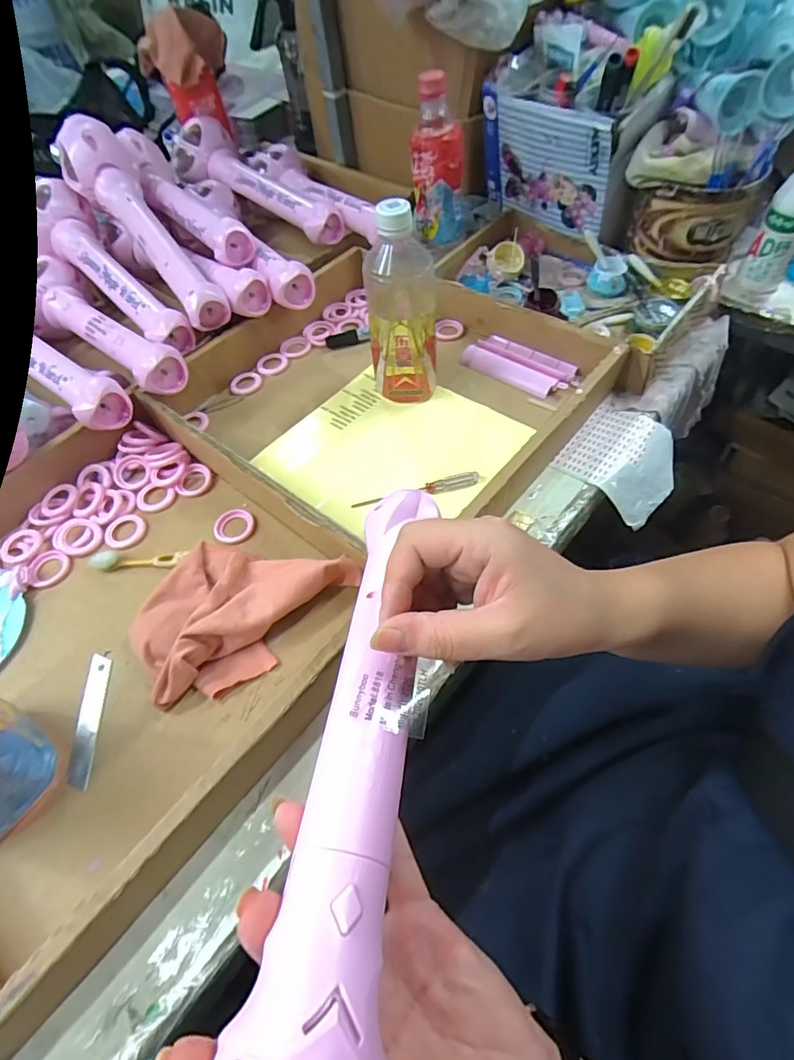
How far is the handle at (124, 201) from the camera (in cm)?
59.7
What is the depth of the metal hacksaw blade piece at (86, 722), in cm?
39.0
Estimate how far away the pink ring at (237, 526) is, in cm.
47.5
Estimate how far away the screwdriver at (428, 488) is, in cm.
47.8
